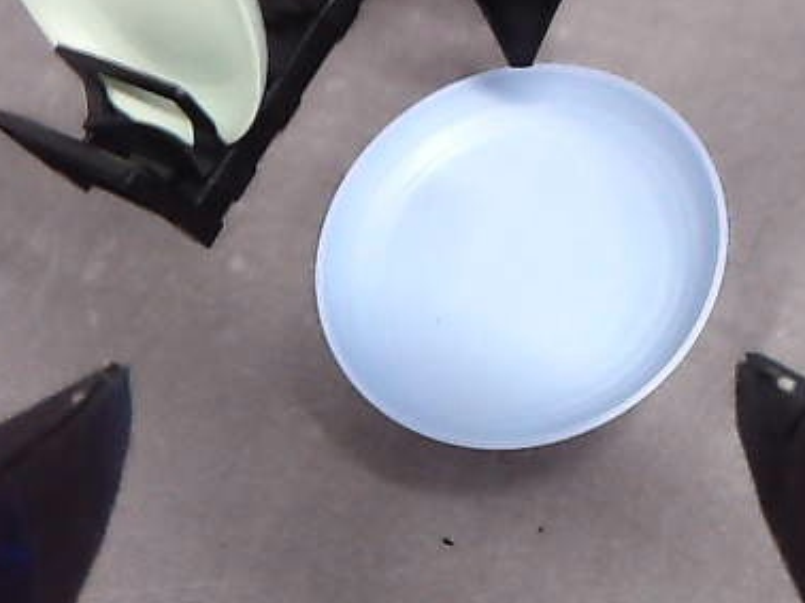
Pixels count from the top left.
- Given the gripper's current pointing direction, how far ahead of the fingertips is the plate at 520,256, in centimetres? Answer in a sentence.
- Along the tool axis, the plate at 520,256 sits beyond the tool tip by 32 cm.
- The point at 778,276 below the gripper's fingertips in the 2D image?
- No.
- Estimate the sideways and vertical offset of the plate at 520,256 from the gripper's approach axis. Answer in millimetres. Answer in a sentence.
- The sideways and vertical offset from the gripper's axis to the plate at 520,256 is 42 mm to the right and 124 mm down.
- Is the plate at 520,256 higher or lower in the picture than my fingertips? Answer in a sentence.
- The plate at 520,256 is higher in the picture.
